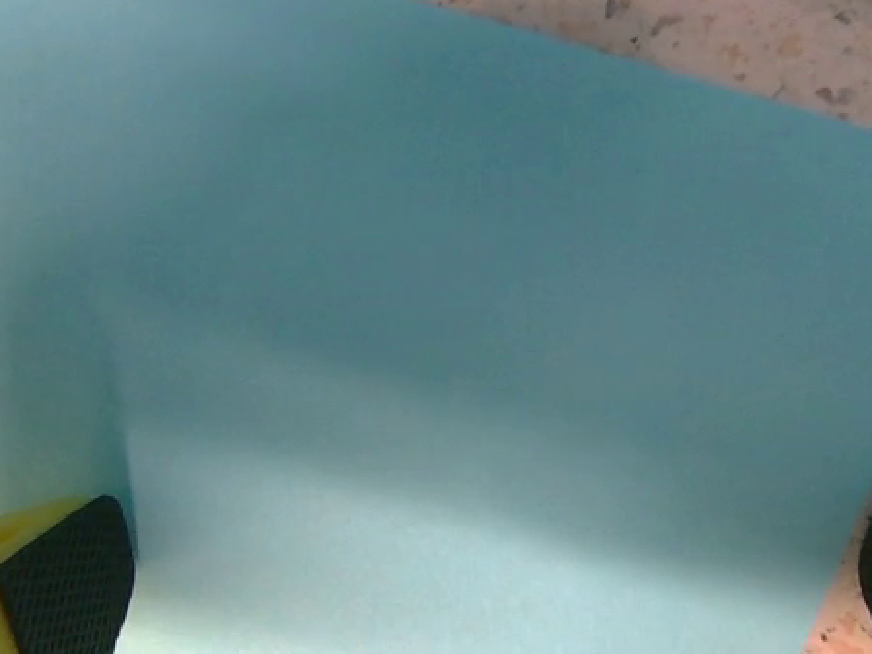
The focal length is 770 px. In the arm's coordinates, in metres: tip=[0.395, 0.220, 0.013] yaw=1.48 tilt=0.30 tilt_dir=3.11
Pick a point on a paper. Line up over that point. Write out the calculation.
Paper: at (491, 351)
Spot straight below the gripper: (495, 528)
Offset right in the image ≈ 0.000 m
Offset up in the image ≈ 0.023 m
Image right, in the arm's axes = (cos(yaw), sin(yaw)) = (cos(1.48), sin(1.48)) = (0.091, 0.996)
Image up, in the arm's axes = (-sin(yaw), cos(yaw)) = (-0.996, 0.091)
Move = offset right * image right + offset up * image up = 0.000 * (0.091, 0.996) + 0.023 * (-0.996, 0.091) = (-0.023, 0.002) m
Goal = tip + move = (0.395, 0.220) + (-0.023, 0.002) = (0.372, 0.222) m
Distance to move = sqrt((-0.023)^2 + 0.002^2) = 0.023 m
Already lined up (within 0.02 m)? 0.023 >= 0.02, so no
